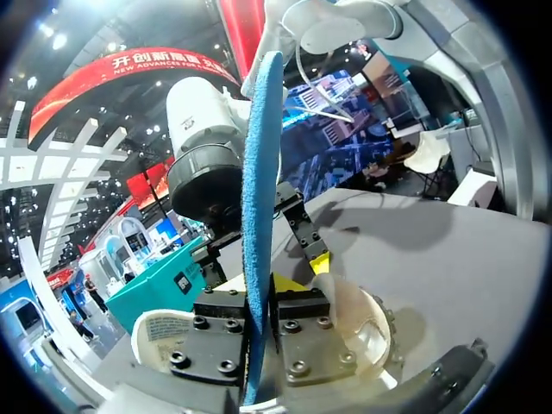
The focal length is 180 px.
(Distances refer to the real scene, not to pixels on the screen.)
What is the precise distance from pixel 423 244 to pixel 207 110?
0.351 m

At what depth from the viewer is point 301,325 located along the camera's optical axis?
0.064 m

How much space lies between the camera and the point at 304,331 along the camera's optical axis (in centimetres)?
6.0

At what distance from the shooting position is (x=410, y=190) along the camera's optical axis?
1784 millimetres

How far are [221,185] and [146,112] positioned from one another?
5.759 m

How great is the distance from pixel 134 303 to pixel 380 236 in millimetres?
590

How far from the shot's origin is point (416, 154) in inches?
54.32

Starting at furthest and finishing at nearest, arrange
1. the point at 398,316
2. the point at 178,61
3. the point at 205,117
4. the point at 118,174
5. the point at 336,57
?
1. the point at 118,174
2. the point at 336,57
3. the point at 178,61
4. the point at 205,117
5. the point at 398,316

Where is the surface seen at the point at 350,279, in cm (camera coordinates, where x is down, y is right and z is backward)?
(11.0, 12.1, -23.9)

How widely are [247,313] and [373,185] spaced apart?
3.200m

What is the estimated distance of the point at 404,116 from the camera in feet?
11.254

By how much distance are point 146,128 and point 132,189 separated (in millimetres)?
2325

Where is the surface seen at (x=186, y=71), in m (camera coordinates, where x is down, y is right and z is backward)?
(-3.430, -2.106, -3.328)

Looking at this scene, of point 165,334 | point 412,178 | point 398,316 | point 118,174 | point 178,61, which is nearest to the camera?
point 165,334

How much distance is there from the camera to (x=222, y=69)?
3.997 m

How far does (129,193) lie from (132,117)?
2990 mm

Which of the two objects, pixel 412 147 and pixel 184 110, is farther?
pixel 412 147

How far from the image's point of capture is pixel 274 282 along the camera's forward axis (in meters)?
0.096

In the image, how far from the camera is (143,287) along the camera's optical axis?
1.054ft

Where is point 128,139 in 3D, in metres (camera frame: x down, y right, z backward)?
(-2.130, -4.469, -4.226)

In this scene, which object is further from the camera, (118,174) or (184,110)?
(118,174)

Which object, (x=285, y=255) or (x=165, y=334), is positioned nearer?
(x=165, y=334)

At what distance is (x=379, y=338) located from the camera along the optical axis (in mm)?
71
